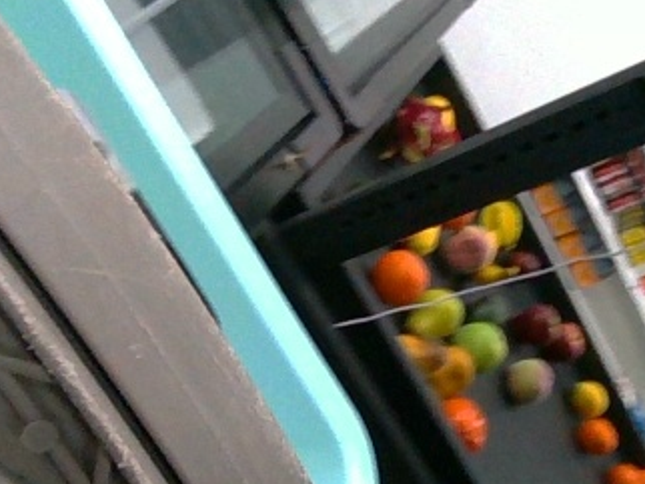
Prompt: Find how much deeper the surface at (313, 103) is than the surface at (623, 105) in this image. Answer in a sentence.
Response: How much farther the surface at (313, 103) is than the surface at (623, 105) from the camera: 0.16m.

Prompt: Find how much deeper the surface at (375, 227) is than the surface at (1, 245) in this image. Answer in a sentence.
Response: How much farther the surface at (375, 227) is than the surface at (1, 245) from the camera: 0.76m.

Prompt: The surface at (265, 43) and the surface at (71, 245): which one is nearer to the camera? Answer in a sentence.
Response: Looking at the surface at (265, 43) and the surface at (71, 245), the camera sits closer to the surface at (71, 245).

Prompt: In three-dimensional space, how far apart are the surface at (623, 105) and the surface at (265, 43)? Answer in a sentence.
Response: The actual distance between the surface at (623, 105) and the surface at (265, 43) is close to 0.37m.

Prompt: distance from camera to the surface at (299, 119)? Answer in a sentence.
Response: Measured from the camera, the surface at (299, 119) is 0.83m away.

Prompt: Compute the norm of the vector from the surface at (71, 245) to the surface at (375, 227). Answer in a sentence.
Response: The 3D distance between the surface at (71, 245) and the surface at (375, 227) comes to 0.76m.

